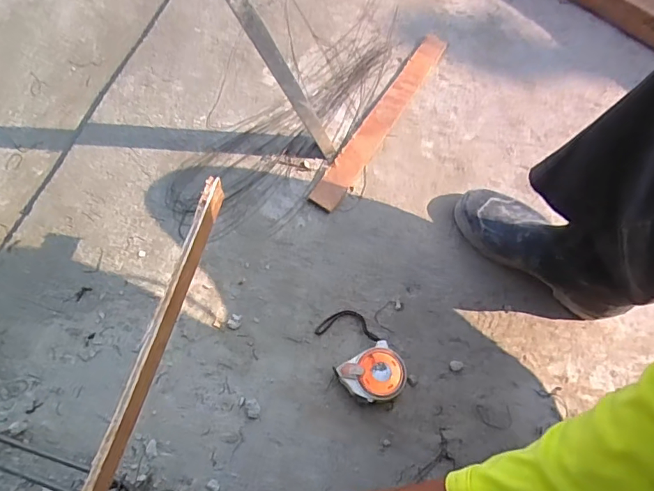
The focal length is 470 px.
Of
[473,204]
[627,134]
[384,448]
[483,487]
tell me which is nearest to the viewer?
[483,487]

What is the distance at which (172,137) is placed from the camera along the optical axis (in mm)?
713

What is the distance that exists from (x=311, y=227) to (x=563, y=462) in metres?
0.436

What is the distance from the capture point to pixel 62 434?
1.772ft

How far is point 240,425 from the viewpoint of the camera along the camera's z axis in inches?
22.36

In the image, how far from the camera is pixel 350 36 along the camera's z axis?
2.702 ft

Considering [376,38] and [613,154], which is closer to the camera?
[613,154]

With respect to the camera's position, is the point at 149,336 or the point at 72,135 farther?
the point at 72,135

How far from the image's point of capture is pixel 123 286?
617 mm

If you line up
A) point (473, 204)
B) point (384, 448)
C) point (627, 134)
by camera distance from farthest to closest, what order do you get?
1. point (473, 204)
2. point (384, 448)
3. point (627, 134)

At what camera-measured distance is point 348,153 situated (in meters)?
0.720

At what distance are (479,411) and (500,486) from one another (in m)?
0.282

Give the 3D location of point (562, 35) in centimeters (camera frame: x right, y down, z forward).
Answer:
(41.2, -36.8, 85.2)

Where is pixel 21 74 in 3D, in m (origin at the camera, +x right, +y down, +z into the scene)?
(-0.506, -0.282, 0.759)

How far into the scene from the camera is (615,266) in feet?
1.728

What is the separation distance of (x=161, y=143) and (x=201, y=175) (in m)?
0.088

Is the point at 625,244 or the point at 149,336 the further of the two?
the point at 625,244

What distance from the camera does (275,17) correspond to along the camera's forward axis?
31.89 inches

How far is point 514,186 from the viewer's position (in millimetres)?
738

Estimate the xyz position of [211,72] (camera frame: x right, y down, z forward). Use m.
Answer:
(-0.189, -0.282, 0.766)

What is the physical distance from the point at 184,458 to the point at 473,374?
373 millimetres

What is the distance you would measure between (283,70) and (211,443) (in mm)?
438

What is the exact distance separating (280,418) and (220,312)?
0.505ft
